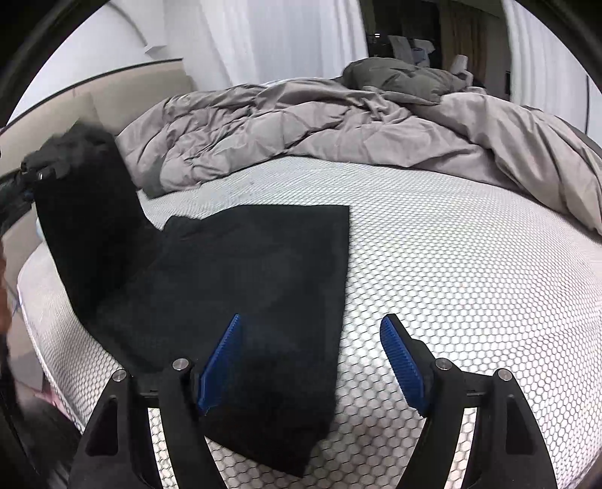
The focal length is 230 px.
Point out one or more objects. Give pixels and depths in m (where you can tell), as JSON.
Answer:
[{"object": "rumpled grey duvet", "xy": [339, 123], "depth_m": 0.589}, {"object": "beige headboard", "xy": [56, 109]}, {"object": "honeycomb-patterned mattress", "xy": [452, 263], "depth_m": 0.264}]

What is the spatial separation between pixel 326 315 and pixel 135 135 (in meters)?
1.046

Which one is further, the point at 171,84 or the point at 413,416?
the point at 171,84

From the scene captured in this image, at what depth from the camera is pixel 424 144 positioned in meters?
0.464

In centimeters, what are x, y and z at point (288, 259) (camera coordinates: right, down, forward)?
(-2.5, 0.2, 25.6)

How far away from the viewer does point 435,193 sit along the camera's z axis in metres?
0.401

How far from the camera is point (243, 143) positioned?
1.973 ft

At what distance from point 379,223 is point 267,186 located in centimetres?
28.2

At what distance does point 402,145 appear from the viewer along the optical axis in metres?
0.486

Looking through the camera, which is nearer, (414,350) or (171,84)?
(414,350)

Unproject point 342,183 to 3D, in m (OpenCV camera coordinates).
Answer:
(0.066, -0.156, 0.468)

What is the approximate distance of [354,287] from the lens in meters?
0.257

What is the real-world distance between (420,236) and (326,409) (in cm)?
26.4

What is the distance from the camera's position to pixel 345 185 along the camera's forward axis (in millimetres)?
460

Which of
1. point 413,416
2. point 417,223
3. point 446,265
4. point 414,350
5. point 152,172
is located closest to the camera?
point 414,350

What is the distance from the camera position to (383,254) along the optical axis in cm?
29.3

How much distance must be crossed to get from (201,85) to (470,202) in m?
2.320

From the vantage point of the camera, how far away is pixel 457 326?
7.88 inches
